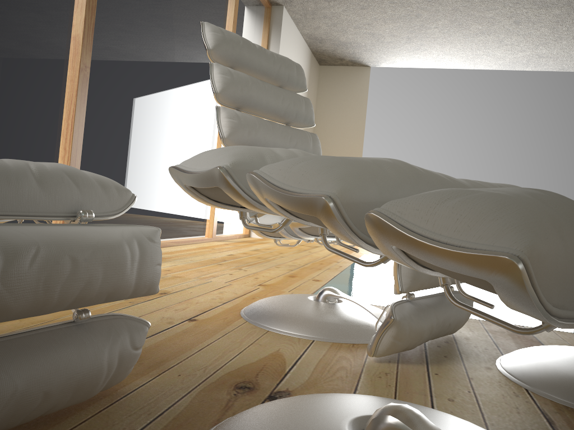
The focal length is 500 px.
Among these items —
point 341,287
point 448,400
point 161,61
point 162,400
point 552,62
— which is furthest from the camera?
point 552,62

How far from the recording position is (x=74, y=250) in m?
0.69

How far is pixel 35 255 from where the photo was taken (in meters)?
0.63

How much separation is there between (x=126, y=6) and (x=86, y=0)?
1.25ft

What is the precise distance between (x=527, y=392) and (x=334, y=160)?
3.06ft

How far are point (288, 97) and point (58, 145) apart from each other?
1.18 metres

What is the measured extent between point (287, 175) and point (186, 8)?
11.0ft

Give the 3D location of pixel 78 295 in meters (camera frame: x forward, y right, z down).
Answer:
(0.70, -0.30, 0.14)

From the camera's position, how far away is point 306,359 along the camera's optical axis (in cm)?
119

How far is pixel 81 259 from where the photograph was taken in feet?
2.28

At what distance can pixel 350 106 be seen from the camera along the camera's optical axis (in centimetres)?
711

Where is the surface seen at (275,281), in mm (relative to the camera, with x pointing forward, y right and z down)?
(2363, -55, 387)

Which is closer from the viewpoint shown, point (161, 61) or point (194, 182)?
point (194, 182)

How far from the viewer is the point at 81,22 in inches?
95.0

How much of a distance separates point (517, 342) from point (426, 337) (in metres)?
0.46

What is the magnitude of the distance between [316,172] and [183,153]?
3.26 m

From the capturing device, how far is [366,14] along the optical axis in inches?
206

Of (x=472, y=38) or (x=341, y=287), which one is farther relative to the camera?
(x=472, y=38)

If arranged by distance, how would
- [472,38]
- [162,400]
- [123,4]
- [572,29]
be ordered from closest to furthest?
[162,400], [123,4], [572,29], [472,38]

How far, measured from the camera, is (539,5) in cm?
462

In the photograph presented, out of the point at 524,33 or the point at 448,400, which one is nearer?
the point at 448,400

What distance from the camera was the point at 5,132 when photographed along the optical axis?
204 cm

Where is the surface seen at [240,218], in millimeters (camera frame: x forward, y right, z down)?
(676, -63, 25)
